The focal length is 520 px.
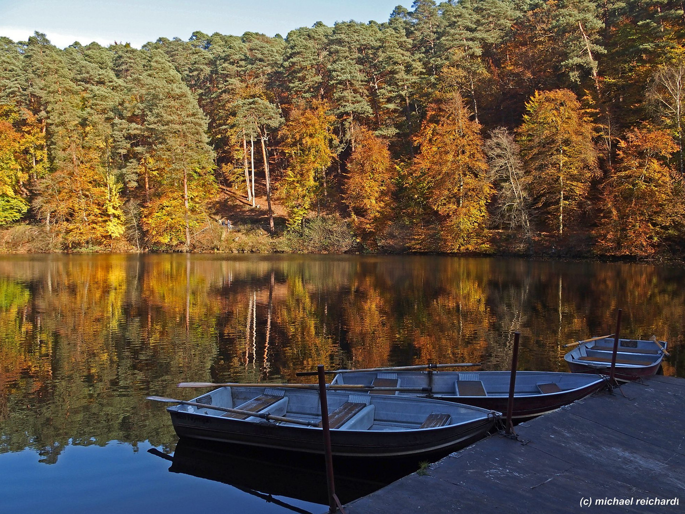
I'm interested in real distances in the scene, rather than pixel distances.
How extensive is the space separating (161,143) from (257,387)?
5099cm

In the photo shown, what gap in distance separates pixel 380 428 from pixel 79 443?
529cm

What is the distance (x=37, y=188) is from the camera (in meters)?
54.8

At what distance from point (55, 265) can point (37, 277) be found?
8723 millimetres

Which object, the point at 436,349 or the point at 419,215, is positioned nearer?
the point at 436,349

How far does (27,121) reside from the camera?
2437 inches

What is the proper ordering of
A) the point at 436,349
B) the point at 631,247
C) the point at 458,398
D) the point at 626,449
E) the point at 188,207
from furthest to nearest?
the point at 188,207, the point at 631,247, the point at 436,349, the point at 458,398, the point at 626,449

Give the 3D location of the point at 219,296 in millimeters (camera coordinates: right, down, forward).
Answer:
(-6123, 1970, 25681)

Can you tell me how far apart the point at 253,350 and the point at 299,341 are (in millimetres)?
1706

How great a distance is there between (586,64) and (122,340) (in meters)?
43.6

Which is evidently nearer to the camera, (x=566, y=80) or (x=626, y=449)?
(x=626, y=449)

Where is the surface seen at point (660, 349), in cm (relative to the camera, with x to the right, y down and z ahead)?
(773, 225, 1256)

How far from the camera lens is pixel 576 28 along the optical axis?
154 feet

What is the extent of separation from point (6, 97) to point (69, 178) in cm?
1715

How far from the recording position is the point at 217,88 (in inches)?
2553

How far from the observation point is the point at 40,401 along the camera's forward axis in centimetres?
1109

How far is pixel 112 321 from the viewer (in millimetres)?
19637

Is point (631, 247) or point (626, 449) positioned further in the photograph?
point (631, 247)

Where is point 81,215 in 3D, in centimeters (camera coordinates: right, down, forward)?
(-2823, -451, 5604)

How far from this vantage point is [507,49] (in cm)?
5897

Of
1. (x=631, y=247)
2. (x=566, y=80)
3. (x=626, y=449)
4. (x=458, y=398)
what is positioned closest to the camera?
(x=626, y=449)

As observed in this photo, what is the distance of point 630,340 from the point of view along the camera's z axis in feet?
43.5

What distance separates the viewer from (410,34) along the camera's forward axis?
75173 millimetres
